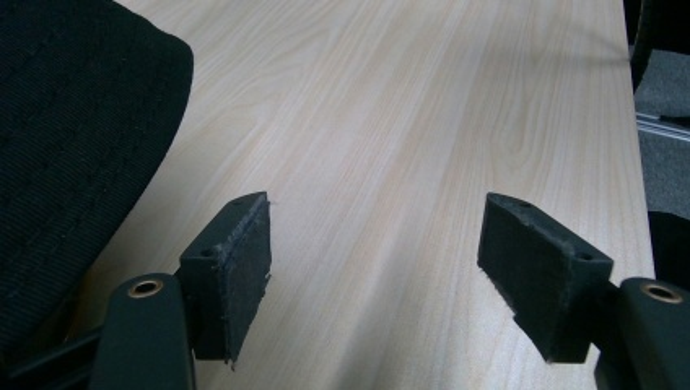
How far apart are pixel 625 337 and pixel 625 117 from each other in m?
0.236

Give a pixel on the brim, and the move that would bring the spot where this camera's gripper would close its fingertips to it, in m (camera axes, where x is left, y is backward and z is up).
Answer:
(74, 147), offset (0.074, 0.031, 0.019)

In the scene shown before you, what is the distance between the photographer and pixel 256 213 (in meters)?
0.091

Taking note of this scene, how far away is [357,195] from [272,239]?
0.169 ft

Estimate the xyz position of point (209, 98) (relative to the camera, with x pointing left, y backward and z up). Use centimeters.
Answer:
(9.6, -24.9, 6.9)

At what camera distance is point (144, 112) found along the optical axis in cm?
9.5

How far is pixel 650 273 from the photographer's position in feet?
0.544

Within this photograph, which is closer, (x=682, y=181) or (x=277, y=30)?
(x=277, y=30)

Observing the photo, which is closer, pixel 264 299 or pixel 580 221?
pixel 264 299

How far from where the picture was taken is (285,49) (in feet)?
0.940

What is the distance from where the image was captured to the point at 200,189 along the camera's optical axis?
200mm

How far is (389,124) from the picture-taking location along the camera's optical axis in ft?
0.759

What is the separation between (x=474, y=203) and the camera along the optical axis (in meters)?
0.192

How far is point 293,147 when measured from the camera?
0.721ft

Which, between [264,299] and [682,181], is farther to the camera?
[682,181]

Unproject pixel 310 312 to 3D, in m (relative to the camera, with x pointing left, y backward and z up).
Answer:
(0.016, -0.157, -0.052)

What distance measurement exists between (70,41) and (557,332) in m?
0.133

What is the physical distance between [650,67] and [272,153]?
71.06 inches
